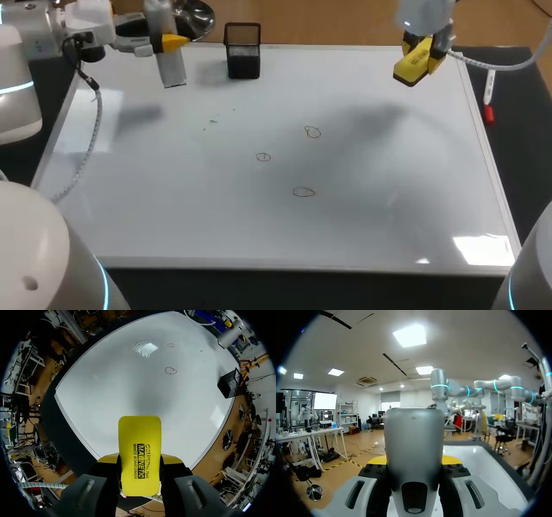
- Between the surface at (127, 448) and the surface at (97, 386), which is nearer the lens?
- The surface at (127, 448)
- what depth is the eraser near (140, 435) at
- About 3.9 inches
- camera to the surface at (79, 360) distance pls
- About 9.9 inches
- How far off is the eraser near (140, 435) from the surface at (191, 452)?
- About 9.1 inches
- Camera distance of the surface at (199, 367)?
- About 9.5 inches
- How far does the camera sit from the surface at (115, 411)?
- About 9.5 inches
